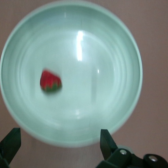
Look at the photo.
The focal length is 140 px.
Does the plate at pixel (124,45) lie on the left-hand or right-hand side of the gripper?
right
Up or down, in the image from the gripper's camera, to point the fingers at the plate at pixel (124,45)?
up
